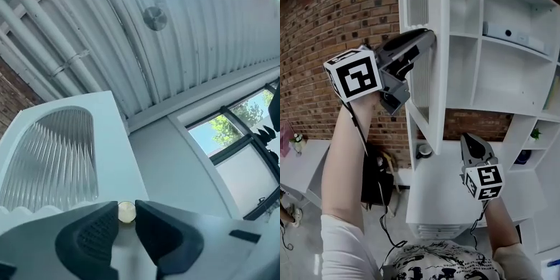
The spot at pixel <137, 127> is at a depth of 1.6 metres.
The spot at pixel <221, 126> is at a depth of 1.7 metres.
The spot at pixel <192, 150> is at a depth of 1.2 metres.
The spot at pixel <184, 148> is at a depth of 1.3 metres.
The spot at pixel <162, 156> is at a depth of 1.3 metres.
